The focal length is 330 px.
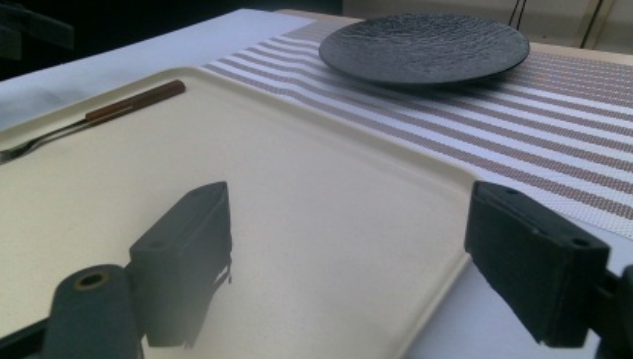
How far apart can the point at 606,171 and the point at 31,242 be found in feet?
1.161

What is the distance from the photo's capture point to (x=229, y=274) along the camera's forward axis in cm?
16.8

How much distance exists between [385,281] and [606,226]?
0.121 meters

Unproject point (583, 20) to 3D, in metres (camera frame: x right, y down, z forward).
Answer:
(0.921, -0.548, 1.132)

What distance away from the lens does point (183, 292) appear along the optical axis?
0.220 feet

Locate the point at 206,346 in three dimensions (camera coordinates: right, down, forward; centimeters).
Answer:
(-4.7, 7.1, 14.0)

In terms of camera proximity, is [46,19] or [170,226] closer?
[170,226]

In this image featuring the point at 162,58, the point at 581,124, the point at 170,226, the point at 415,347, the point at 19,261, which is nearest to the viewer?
the point at 170,226

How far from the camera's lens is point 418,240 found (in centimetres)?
17.2

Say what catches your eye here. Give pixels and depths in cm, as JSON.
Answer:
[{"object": "fork", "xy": [110, 112], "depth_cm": 32.1}]

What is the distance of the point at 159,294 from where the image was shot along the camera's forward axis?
2.59 inches

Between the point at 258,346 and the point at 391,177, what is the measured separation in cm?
12.6

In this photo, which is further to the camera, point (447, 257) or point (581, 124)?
point (581, 124)

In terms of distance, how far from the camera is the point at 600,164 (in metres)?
0.207

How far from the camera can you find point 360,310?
14.5cm

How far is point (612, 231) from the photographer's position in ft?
0.549

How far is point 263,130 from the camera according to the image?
10.86 inches

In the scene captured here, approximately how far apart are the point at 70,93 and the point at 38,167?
0.550 ft
